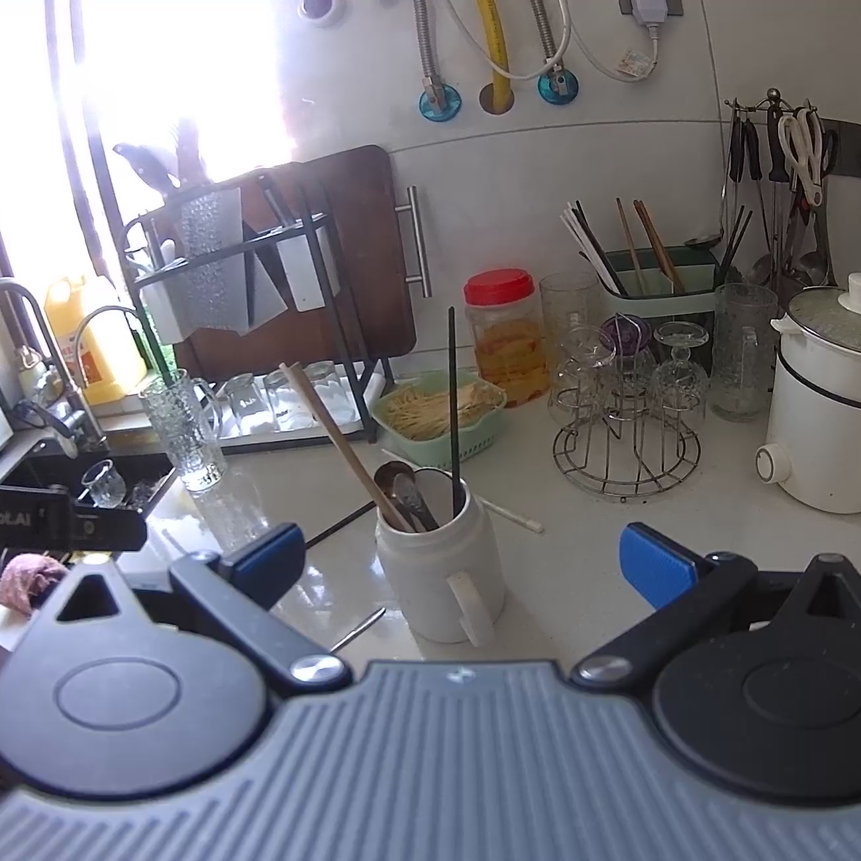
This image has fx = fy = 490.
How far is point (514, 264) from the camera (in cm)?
68.0
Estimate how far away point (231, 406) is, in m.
0.720
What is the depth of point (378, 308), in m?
0.662
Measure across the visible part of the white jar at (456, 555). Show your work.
Actual span ≈ 8.7 cm
Edges: (385, 573), (497, 545)
Span in pixels = √((497 − 385)² + (573 − 545)²) = 115 px
